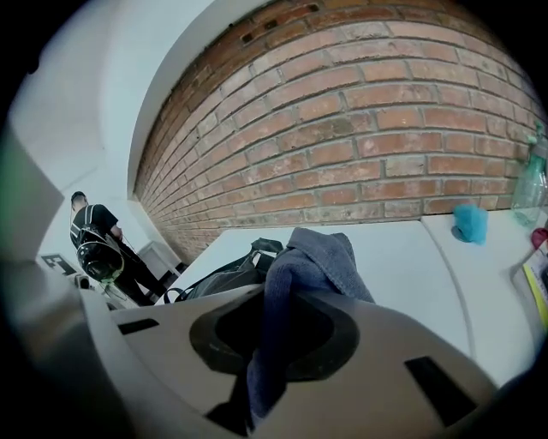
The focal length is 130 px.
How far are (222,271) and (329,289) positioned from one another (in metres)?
0.355

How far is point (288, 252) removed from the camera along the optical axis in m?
0.108

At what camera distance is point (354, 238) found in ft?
1.059

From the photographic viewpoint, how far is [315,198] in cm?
38.0

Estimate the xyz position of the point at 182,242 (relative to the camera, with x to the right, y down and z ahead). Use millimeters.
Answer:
(-1022, 243, 1224)

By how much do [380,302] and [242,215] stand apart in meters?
0.537

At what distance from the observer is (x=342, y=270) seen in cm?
9.9

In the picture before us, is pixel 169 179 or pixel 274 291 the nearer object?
pixel 274 291

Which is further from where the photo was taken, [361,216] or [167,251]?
[167,251]

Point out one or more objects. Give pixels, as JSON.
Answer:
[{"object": "white table", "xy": [419, 257]}]

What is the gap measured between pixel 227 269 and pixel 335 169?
42.4 cm

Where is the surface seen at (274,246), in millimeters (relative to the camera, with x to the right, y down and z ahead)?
(-4, 63, 300)

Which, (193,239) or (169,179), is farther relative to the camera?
(193,239)

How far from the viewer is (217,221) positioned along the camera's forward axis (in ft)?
2.217

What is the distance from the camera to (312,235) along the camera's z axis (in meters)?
0.117

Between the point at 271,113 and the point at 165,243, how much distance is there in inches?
95.67

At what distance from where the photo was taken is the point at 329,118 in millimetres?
250

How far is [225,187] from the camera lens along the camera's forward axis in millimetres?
507
